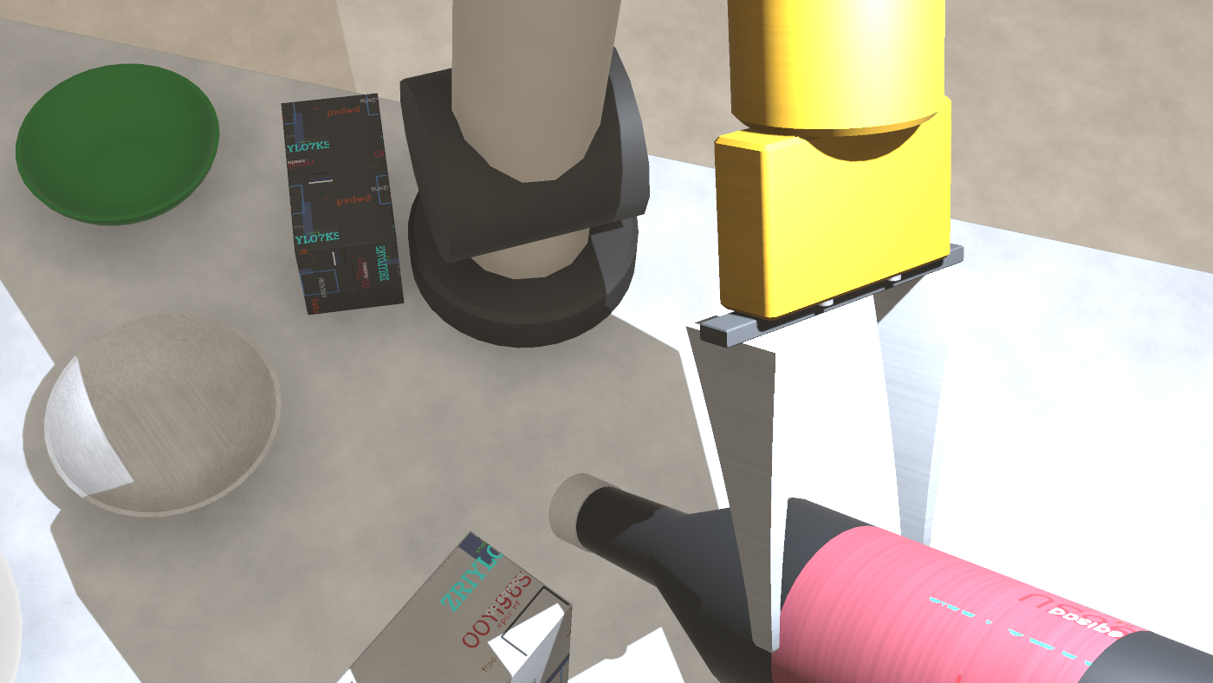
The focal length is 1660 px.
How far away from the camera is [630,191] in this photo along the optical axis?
0.94m

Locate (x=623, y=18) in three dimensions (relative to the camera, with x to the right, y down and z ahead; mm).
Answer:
(23, -438, 2252)

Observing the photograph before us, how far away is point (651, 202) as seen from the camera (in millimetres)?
1088

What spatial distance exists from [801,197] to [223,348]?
0.56 m

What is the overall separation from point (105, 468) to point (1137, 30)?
1.74 meters

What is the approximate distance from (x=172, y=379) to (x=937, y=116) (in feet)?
1.94

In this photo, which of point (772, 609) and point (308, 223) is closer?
point (772, 609)

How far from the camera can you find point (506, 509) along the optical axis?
967 millimetres

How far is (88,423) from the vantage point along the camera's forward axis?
975mm

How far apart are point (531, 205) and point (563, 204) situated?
0.02 metres

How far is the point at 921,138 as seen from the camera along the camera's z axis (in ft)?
1.79

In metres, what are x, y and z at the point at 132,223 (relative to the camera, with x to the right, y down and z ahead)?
(-0.295, -0.074, 1.034)

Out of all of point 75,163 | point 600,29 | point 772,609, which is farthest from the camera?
point 75,163

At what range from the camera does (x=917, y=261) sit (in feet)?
1.84

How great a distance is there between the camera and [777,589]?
55.8 cm

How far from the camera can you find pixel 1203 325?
1.05m

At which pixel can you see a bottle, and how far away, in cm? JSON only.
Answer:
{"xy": [860, 602], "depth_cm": 55.2}

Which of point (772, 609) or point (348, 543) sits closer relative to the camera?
point (772, 609)
